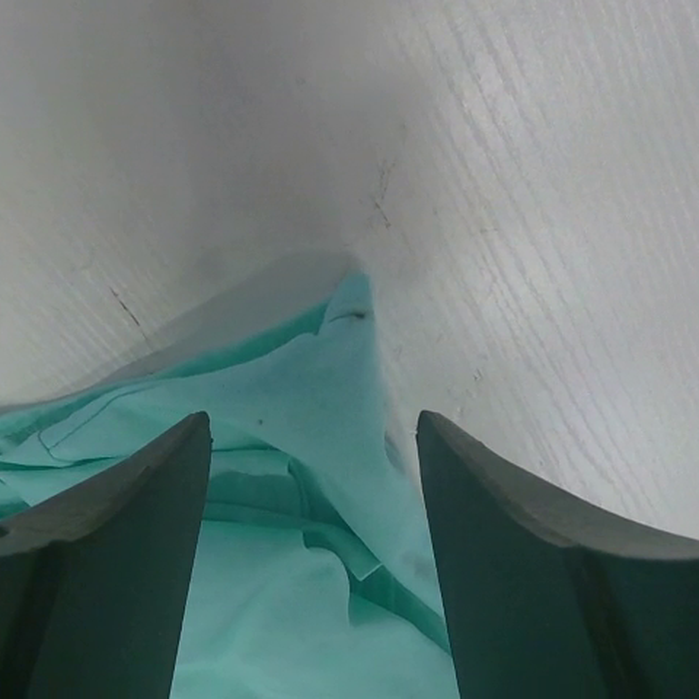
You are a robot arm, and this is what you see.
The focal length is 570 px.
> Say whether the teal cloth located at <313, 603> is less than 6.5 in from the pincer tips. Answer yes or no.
yes
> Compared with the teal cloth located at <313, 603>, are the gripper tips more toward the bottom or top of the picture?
top
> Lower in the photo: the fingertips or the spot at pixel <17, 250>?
the fingertips
